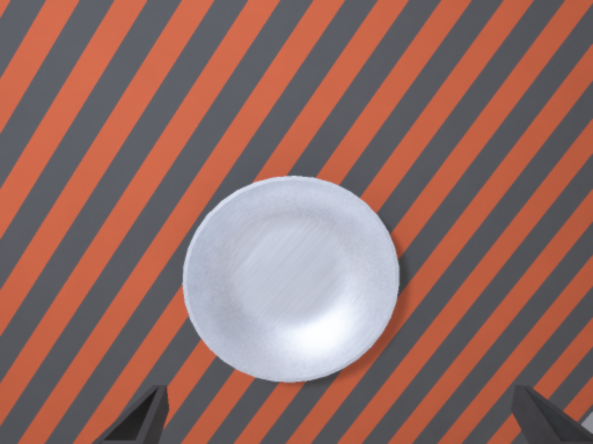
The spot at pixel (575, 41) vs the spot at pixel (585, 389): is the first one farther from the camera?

Nope.

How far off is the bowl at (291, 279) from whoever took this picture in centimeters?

42

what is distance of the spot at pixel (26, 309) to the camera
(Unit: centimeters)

41

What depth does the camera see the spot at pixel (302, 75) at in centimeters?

39

